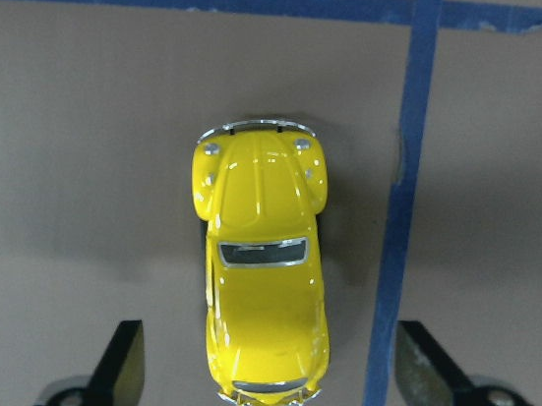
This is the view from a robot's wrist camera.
how far should the hand go to the side and up or down to be in front of the car at (259, 169)
Say it as you would aloud.
left by zero centimetres and up by six centimetres
How far does the car at (259, 169) lie from the point of view of this shot? Say it as you would aloud.
fifteen centimetres
